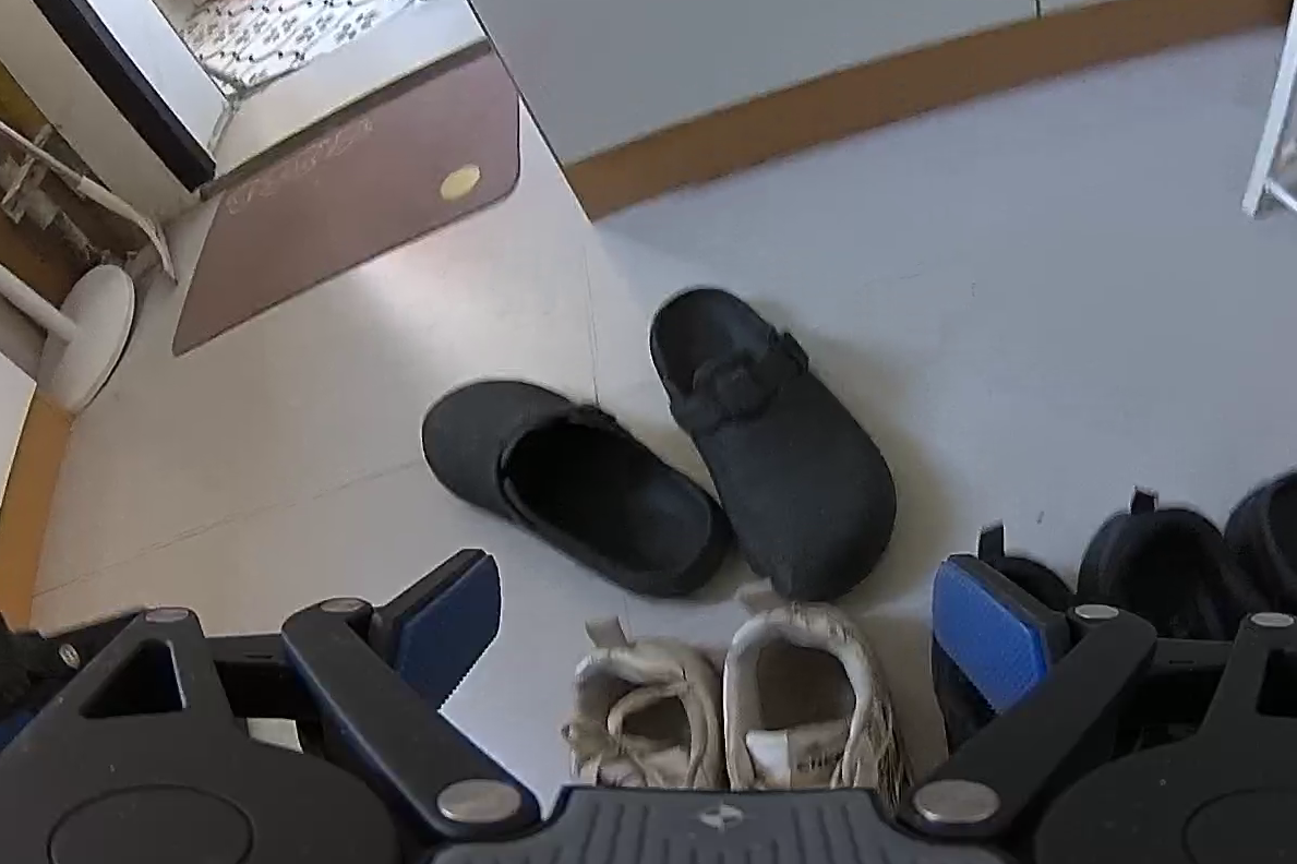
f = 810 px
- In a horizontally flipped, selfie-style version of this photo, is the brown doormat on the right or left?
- Right
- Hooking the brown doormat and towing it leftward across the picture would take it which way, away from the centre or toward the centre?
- Away from the centre
